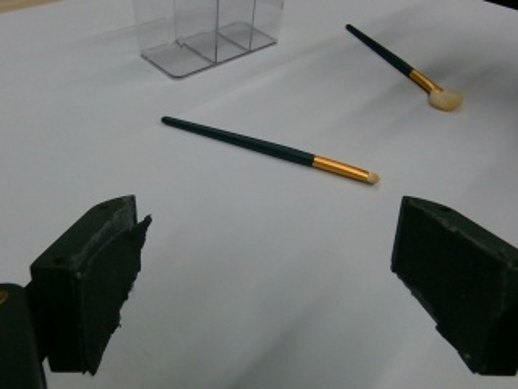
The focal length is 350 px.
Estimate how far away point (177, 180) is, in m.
0.218
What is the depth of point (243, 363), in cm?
15.0
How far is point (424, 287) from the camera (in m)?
0.086
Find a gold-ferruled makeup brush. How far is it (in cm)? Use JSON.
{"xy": [444, 99], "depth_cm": 29.0}
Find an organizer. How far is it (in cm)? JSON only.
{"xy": [195, 33], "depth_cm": 27.6}
